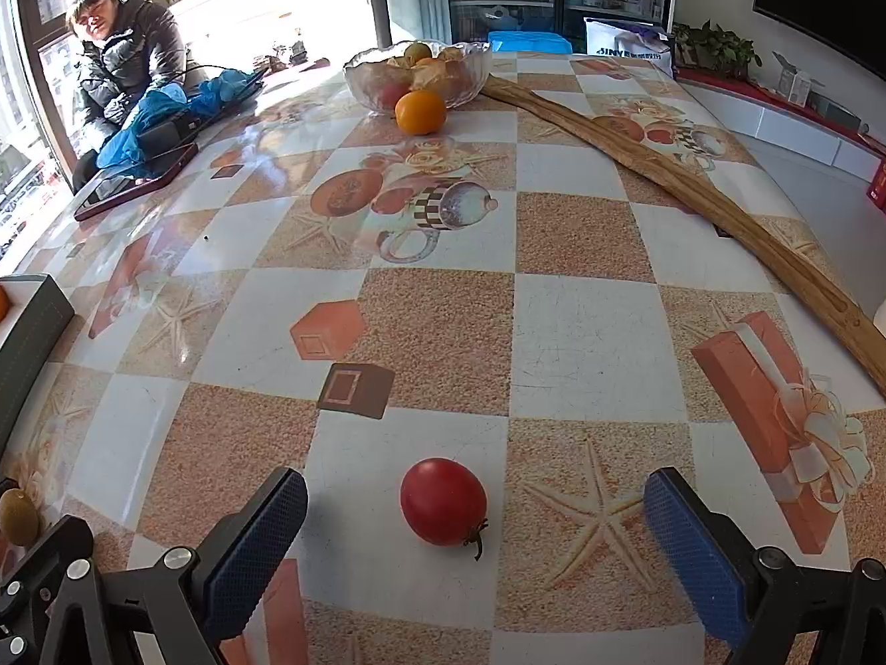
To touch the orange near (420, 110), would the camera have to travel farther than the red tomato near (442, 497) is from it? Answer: yes
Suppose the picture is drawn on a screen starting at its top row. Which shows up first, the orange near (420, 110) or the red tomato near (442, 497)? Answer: the orange
